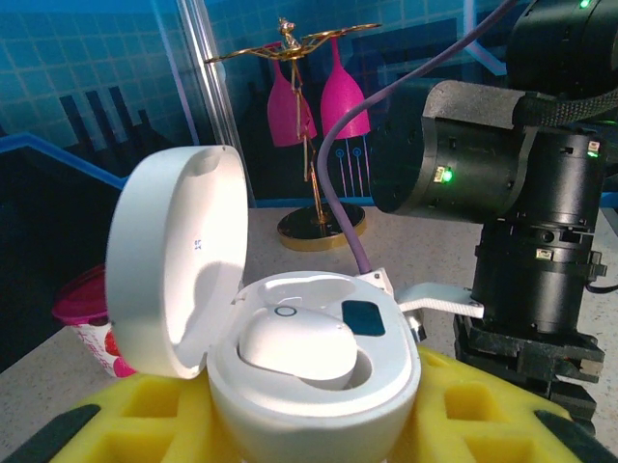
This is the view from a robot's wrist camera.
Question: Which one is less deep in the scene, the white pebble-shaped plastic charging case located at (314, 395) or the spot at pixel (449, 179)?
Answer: the white pebble-shaped plastic charging case located at (314, 395)

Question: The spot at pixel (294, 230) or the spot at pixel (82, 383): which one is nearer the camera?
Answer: the spot at pixel (82, 383)

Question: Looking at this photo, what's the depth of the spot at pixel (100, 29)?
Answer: ~58.3 centimeters

